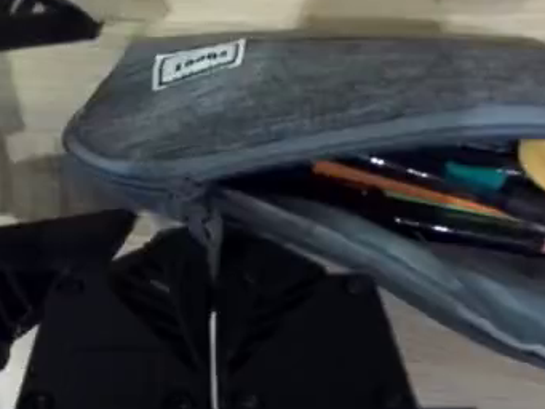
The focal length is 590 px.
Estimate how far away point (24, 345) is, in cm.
32.8
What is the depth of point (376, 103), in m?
0.173
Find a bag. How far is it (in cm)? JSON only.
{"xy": [218, 107], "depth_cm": 20.5}
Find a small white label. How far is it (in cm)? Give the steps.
Pixel: (186, 64)
Edges: (154, 73), (244, 51)
Span in pixels = sqrt((244 - 154)^2 + (73 - 51)^2) = 93 px
Real span: about 3.6 cm
Depth = focal length * real span / span in pixels = 590 * 3.6 / 93 = 22.8 cm
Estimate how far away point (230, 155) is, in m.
0.189
